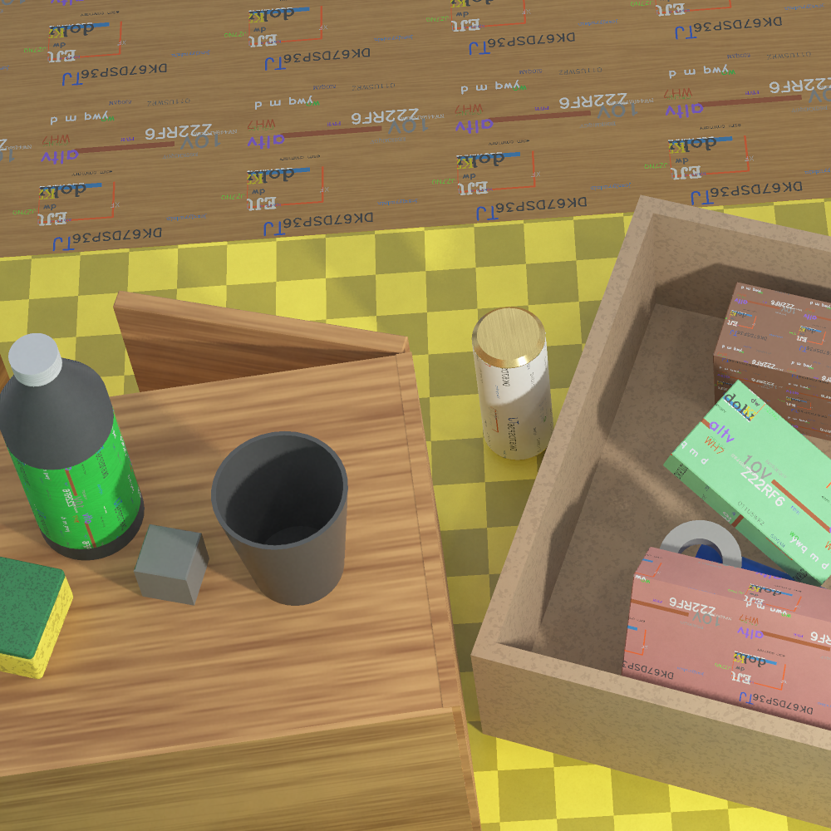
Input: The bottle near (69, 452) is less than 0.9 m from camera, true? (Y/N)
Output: N
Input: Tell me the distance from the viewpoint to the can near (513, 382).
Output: It's roughly 2.01 m from the lens.
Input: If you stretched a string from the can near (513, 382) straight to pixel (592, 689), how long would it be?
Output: It's about 0.26 m.
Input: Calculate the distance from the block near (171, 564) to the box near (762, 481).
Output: I'd say 0.43 m.
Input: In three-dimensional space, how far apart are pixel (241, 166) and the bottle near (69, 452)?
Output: 1.46 m
